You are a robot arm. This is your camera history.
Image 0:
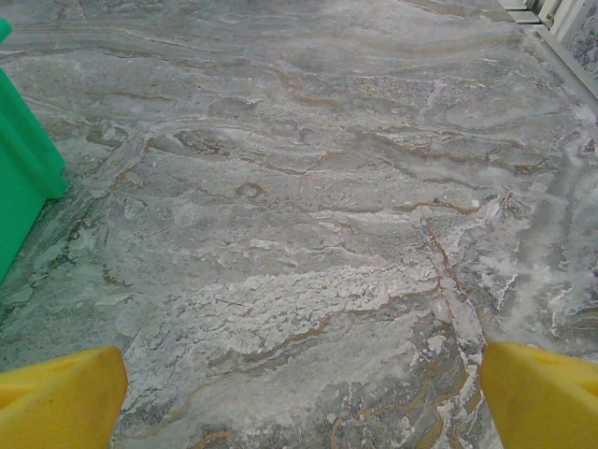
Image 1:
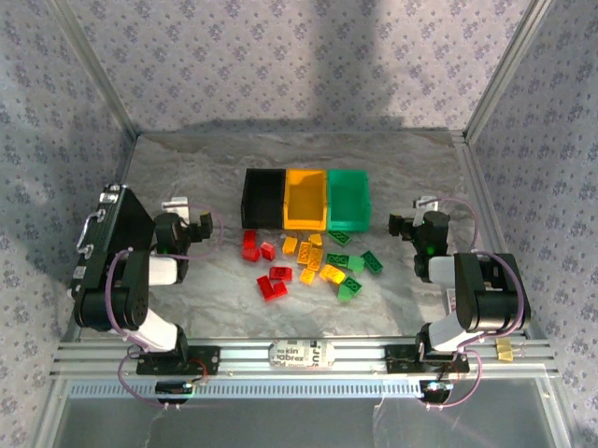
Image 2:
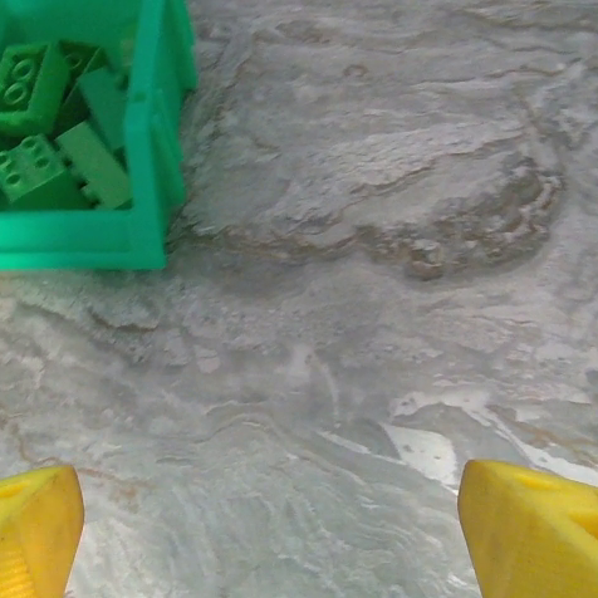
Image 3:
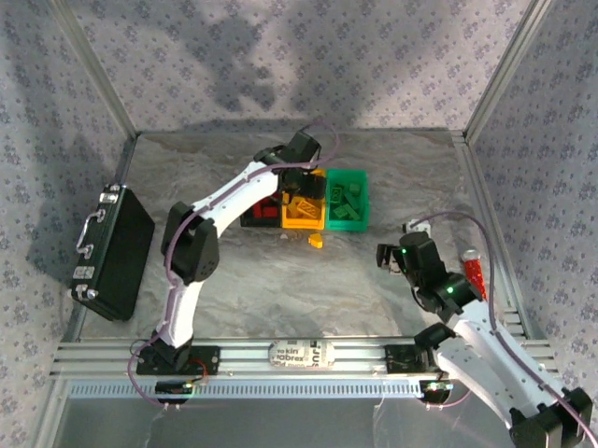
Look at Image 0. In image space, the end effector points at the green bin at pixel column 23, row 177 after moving up.
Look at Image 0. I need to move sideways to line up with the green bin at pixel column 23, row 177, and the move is 0.13 m left.
